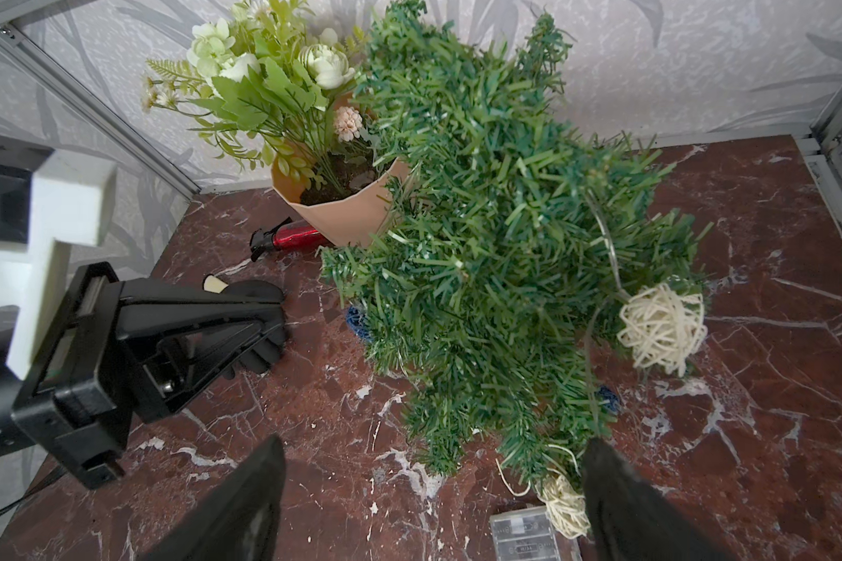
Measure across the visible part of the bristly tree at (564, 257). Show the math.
Physical span ≈ 15.8 cm
Edge pixels: (392, 222), (700, 285)
Apparent span = sqrt((700 - 392)^2 + (285 - 222)^2) = 314 px
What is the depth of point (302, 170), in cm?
47.7
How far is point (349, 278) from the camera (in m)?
0.226
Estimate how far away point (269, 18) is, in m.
0.350
